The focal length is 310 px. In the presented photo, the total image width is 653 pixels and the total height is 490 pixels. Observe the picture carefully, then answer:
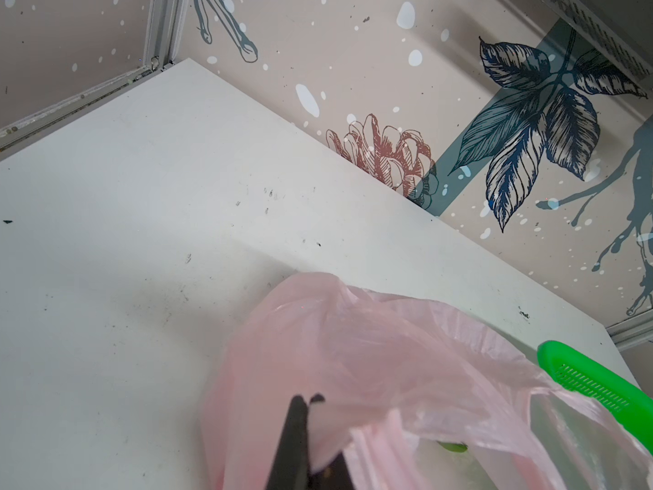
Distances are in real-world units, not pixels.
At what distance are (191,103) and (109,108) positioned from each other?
12.2 cm

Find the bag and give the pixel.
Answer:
[367, 347]

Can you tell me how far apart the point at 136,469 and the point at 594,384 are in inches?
21.22

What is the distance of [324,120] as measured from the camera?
1.981 ft

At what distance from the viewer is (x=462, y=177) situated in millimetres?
651

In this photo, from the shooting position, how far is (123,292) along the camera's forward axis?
260 mm

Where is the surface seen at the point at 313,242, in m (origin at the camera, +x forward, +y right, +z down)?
(0.431, -0.019, -0.005)

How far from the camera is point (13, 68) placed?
30.9 cm

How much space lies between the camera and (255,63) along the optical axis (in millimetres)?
552

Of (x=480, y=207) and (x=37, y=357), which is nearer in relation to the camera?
(x=37, y=357)

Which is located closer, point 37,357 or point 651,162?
point 37,357

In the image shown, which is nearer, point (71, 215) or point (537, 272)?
point (71, 215)

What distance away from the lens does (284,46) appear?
531mm

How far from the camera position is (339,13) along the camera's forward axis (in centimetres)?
49.7

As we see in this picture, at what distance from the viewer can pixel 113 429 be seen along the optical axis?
20.7cm

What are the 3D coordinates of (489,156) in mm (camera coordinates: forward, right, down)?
(620, 317, -163)

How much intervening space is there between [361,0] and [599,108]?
437 mm

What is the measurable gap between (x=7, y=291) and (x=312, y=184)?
389 millimetres
